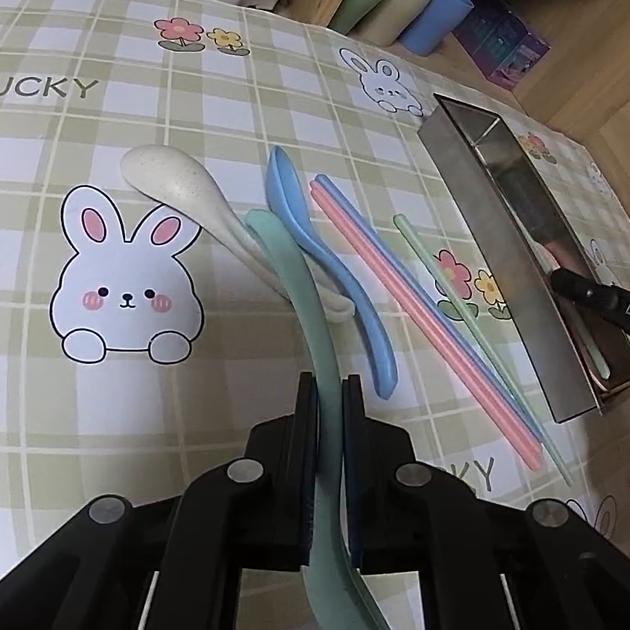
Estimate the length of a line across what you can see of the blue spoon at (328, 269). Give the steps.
Real span ≈ 14.4 cm
Edge pixels: (267, 162), (396, 386)
Span in pixels = √((396 − 267)² + (386 − 162)²) = 258 px
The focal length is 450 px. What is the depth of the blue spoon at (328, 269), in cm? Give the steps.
Depth = focal length × real span ÷ span in pixels = 450 × 14.4 ÷ 258 = 25.1 cm
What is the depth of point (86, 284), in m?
0.180
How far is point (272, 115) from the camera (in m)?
0.302
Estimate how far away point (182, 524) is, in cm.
6.4
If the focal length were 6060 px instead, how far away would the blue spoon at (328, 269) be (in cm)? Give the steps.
Depth = focal length × real span ÷ span in pixels = 6060 × 14.4 ÷ 258 = 338.2 cm
